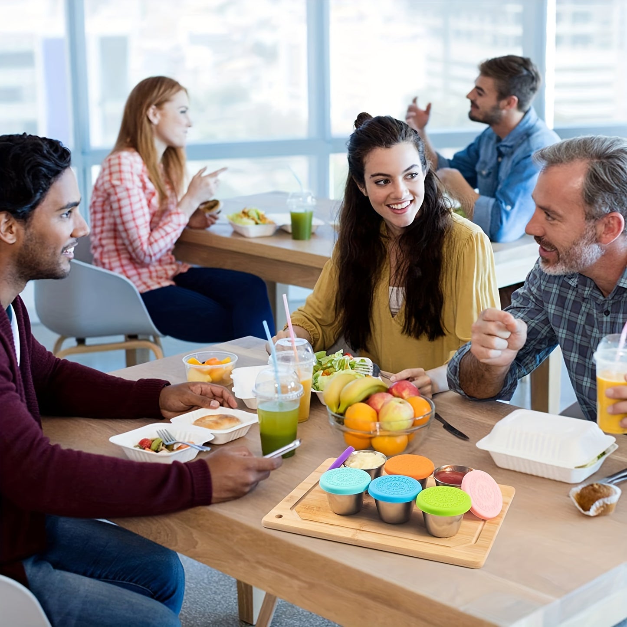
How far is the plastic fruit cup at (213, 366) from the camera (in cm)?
182.6
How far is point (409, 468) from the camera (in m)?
1.357
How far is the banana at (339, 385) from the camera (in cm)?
150.4
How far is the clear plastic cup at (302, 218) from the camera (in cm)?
324.4
